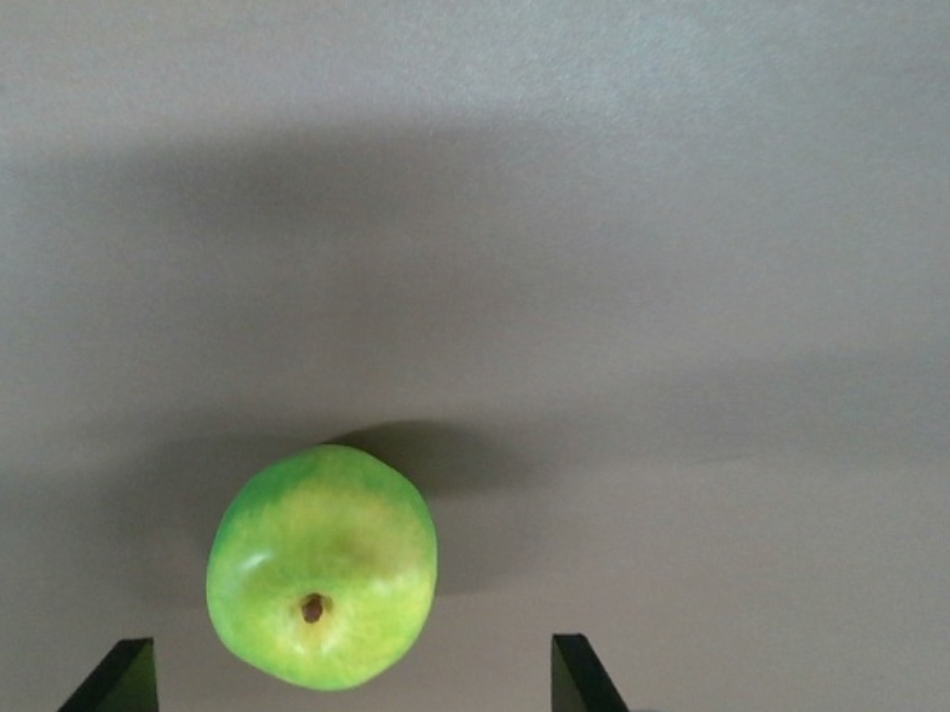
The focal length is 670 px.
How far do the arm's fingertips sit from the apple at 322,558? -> 5.0cm
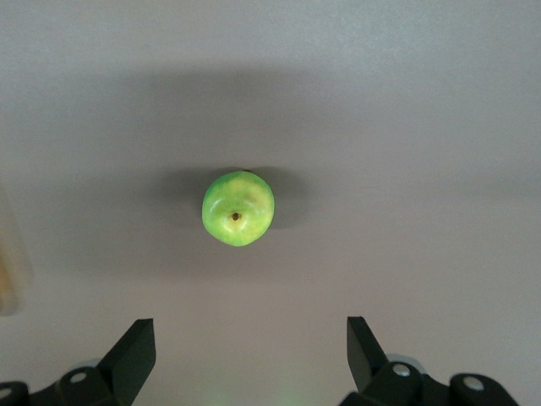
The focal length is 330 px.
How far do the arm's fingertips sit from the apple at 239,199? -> 18.7cm
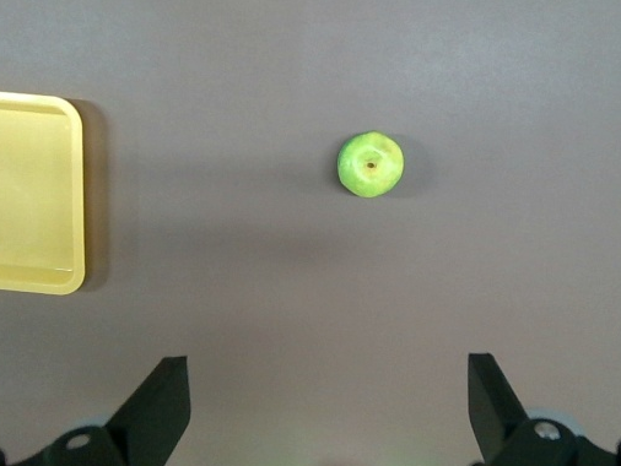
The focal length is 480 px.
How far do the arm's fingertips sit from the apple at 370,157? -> 40.0cm
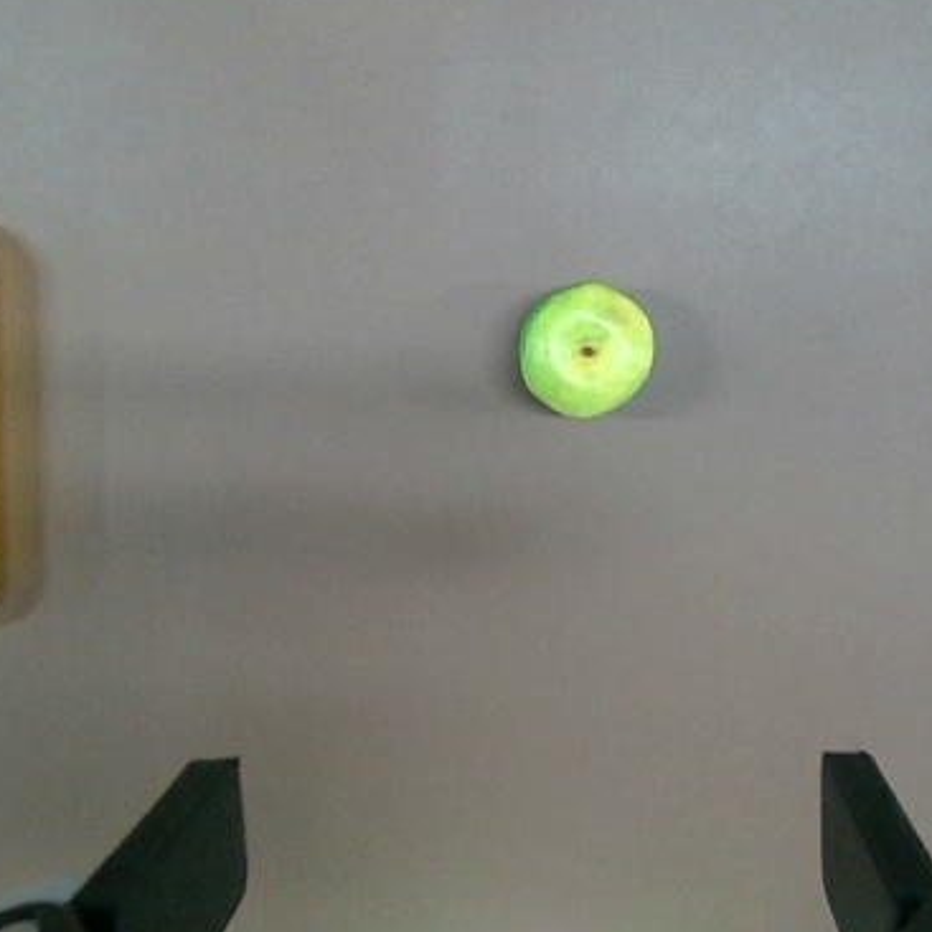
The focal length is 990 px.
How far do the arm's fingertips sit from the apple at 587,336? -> 40.9cm
